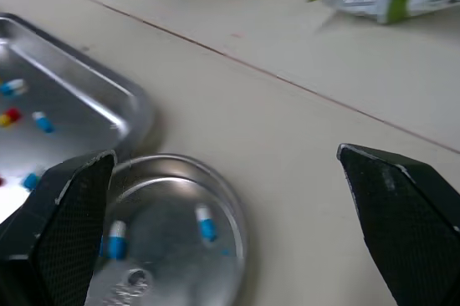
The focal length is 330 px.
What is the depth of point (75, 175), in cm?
7.3
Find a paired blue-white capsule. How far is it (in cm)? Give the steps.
Position in the image: (205, 219)
Edges: (201, 205), (210, 241)
Span in pixels = sqrt((210 - 201)^2 + (241 - 205)^2) = 37 px
Physical span: about 2.2 cm
Depth = focal length * physical span / span in pixels = 330 * 2.2 / 37 = 19.6 cm
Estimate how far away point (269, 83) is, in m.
0.268
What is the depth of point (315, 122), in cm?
23.4
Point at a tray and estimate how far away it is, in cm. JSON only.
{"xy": [176, 283], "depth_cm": 17.8}
